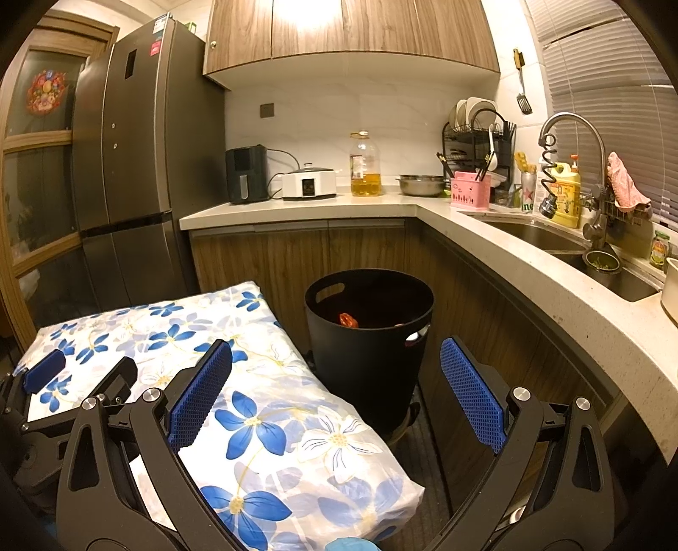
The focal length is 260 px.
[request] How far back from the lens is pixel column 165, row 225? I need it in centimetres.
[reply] 85.8 cm
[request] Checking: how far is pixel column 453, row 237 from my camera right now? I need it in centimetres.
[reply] 58.8 cm
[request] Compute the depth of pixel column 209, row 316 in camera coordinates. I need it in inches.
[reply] 20.8 in
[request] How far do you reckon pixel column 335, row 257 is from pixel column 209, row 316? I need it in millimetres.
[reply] 586 mm
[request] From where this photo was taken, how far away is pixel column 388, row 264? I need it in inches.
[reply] 40.3 in
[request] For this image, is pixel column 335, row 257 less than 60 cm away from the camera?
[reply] no
